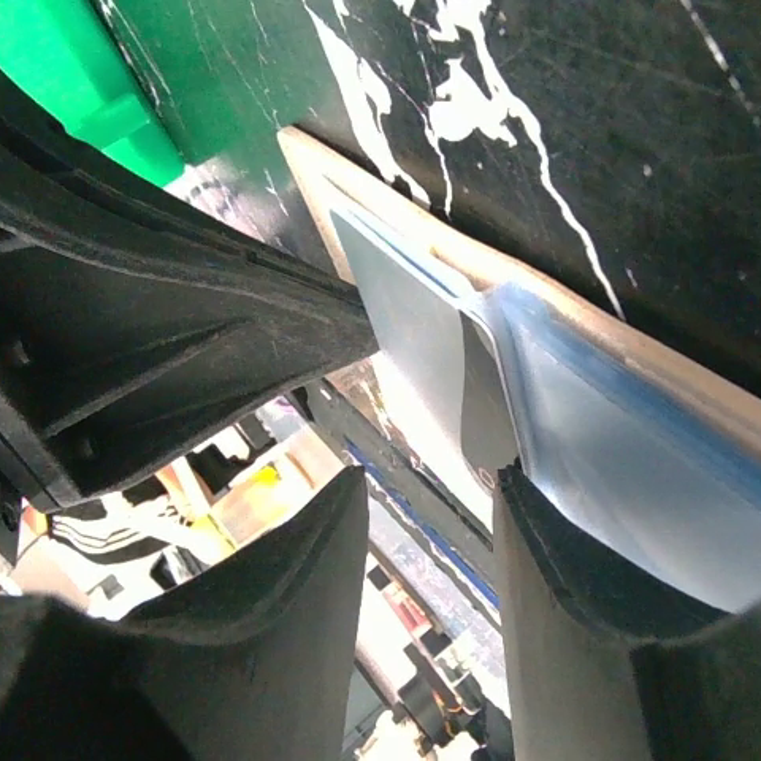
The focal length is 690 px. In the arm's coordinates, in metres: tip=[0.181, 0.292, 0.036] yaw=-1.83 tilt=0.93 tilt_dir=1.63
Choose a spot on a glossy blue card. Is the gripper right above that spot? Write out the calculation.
Glossy blue card: pixel (652, 460)
Going straight down, the gripper lands at: (478, 437)
Error right in the picture ≈ 0.032 m
Error up in the picture ≈ 0.052 m (measured parallel to the ground, though from here the point appears below the landing spot)
Picture right, in the arm's axes = (cos(yaw), sin(yaw)) = (cos(-1.83), sin(-1.83)) = (-0.256, -0.967)
Picture up, in the arm's axes = (-sin(yaw), cos(yaw)) = (0.967, -0.256)
Move = error right · picture right + error up · picture up = 0.032 · (-0.256, -0.967) + 0.052 · (0.967, -0.256) = (0.042, -0.044) m
Target = tip + move = (0.181, 0.292) + (0.042, -0.044) = (0.223, 0.248) m
Length of the move = √(0.042² + (-0.044)²) = 0.061 m
Lined up (within 0.02 m)? 0.061 ≥ 0.02, so no
